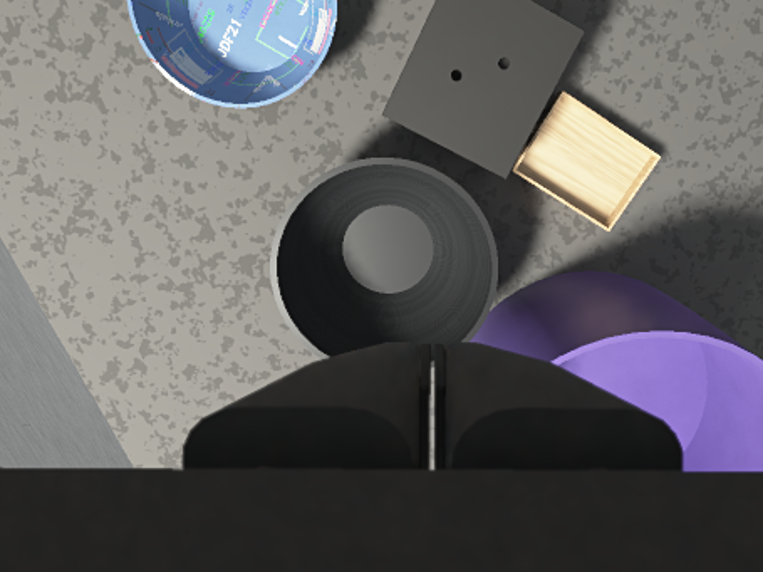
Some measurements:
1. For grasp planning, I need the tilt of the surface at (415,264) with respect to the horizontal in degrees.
0
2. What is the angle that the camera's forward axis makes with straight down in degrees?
17
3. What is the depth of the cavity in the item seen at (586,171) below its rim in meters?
0.011
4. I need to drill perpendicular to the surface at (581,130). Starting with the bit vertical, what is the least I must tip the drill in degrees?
0
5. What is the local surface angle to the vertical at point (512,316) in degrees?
2
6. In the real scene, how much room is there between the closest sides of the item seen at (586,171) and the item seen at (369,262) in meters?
0.043
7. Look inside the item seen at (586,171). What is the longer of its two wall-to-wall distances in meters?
0.073
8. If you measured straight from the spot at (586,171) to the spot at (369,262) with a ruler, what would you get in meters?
0.156
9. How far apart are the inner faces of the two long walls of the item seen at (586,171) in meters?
0.054
